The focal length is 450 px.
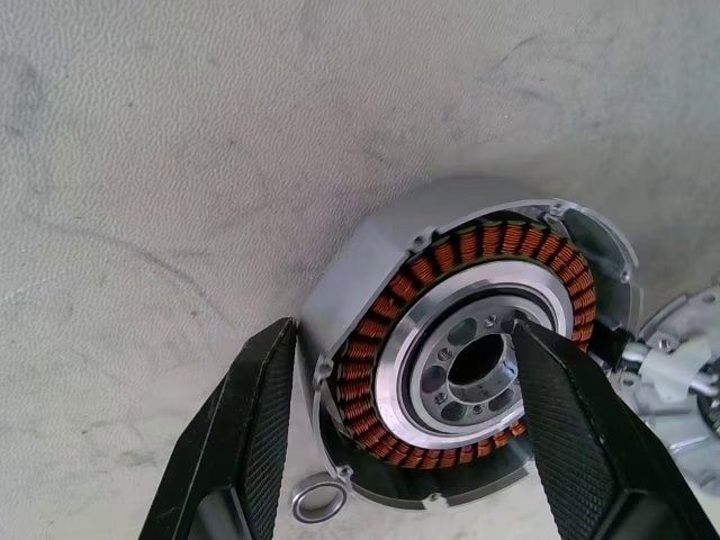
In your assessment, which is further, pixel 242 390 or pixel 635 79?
pixel 635 79

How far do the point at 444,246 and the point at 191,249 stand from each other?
0.06m

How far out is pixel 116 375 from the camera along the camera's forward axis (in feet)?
0.36

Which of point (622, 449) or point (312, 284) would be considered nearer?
point (622, 449)

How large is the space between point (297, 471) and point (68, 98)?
0.388 feet

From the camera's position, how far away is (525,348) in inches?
3.67

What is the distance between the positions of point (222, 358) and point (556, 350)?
8.0cm

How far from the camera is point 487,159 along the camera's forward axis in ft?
0.39

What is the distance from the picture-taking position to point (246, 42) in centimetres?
8.9

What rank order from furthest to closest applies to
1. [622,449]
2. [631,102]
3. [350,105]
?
[631,102] → [350,105] → [622,449]

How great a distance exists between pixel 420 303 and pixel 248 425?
46mm

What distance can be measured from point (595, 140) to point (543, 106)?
2.4 centimetres

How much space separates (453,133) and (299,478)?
0.12 m

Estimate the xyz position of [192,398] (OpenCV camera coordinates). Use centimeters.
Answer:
(-4.3, 3.5, 11.8)

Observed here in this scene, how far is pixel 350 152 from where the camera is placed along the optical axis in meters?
0.10

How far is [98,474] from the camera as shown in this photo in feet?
0.39

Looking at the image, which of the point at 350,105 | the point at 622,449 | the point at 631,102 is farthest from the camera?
the point at 631,102

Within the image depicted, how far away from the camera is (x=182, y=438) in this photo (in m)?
0.07

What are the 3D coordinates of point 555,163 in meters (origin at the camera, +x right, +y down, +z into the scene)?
(0.059, -0.031, 0.129)

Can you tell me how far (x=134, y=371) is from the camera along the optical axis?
0.360 feet

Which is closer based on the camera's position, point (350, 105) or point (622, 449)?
point (622, 449)

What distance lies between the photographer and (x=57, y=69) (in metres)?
0.08

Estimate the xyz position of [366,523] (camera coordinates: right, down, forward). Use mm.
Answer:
(4, 94, 163)
